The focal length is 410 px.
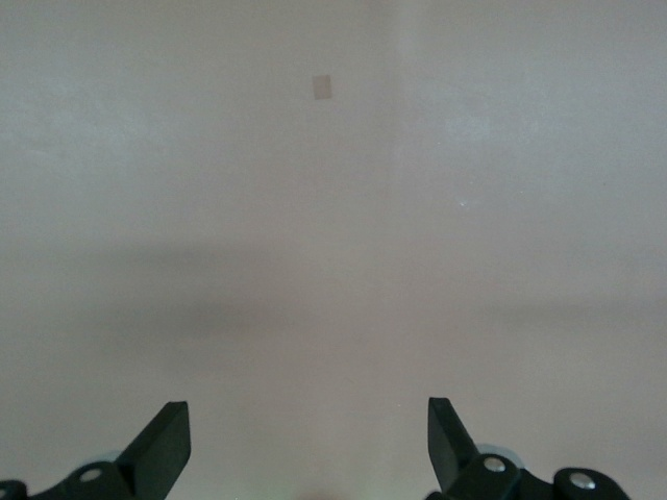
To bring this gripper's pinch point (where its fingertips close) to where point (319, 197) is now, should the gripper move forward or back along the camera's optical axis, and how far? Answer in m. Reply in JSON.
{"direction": "forward", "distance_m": 0.390}

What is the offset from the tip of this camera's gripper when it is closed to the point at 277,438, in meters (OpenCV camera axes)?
(-0.082, 0.226, 0.468)

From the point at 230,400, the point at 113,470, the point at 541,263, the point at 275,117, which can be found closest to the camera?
the point at 113,470

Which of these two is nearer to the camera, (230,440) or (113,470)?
(113,470)

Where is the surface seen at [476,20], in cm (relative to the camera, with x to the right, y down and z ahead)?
(17.8, -29.8, 50.8)

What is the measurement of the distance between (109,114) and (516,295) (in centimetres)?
61.5

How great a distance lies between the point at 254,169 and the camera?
547 mm

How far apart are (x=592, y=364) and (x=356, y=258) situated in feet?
1.290

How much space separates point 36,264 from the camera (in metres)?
0.573

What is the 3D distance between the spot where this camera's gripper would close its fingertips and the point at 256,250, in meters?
0.424

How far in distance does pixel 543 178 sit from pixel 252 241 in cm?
41.0

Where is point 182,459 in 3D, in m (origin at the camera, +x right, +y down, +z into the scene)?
(-0.055, 0.074, 0.144)

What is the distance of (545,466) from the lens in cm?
64.2

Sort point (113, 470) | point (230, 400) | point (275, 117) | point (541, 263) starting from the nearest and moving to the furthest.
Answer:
point (113, 470) < point (275, 117) < point (541, 263) < point (230, 400)

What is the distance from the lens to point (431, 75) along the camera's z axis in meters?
0.522

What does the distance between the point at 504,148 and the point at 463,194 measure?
0.081 m

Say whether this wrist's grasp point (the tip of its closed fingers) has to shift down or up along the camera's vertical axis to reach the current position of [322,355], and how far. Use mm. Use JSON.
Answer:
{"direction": "down", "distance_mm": 89}

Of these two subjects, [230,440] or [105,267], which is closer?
[105,267]

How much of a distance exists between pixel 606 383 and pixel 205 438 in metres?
0.624

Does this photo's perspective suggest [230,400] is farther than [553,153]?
Yes

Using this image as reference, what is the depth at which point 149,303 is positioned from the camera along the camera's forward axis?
58.6cm

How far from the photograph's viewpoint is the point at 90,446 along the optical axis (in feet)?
2.080

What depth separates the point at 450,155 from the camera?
54.3 centimetres

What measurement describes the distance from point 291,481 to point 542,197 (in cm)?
58.0

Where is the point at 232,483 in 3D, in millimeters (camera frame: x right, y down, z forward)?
(-168, 372, 649)

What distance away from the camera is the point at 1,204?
21.88 inches

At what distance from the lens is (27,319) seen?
0.590 meters
